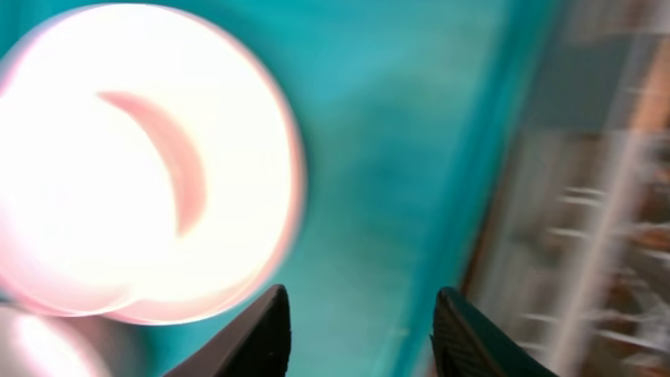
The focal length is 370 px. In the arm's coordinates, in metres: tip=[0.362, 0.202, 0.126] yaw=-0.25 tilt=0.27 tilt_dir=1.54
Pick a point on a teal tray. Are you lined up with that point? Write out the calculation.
Teal tray: pixel (398, 49)
Going straight down, the gripper lands at: (374, 196)
Error right in the image: about 0.012 m
Error up in the image: about 0.083 m
Image right, in the arm's axes = (cos(yaw), sin(yaw)) = (cos(-0.25), sin(-0.25)) = (0.969, -0.247)
Image up, in the arm's axes = (-sin(yaw), cos(yaw)) = (0.247, 0.969)
Move = error right * image right + error up * image up = 0.012 * (0.969, -0.247) + 0.083 * (0.247, 0.969) = (0.032, 0.077) m
New position = tip + move = (0.362, 0.202) + (0.032, 0.077) = (0.394, 0.279) m
Length of the move = sqrt(0.032^2 + 0.077^2) = 0.083 m
Lined up (within 0.02 m)? 0.083 >= 0.02, so no
